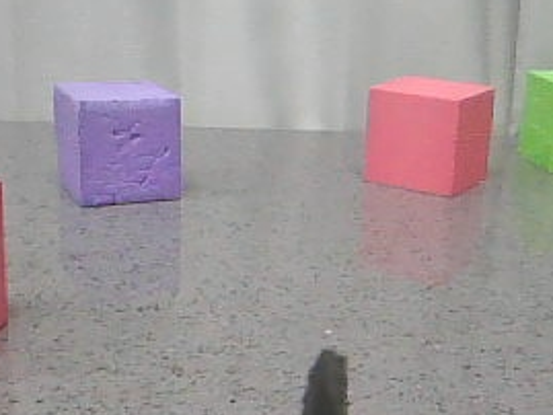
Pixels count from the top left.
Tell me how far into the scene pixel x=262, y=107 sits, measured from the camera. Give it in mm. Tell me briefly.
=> Close to 787 millimetres.
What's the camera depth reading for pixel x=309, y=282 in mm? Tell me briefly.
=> Depth: 467 millimetres.
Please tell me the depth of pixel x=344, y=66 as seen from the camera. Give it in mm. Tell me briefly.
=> About 779 millimetres from the camera.
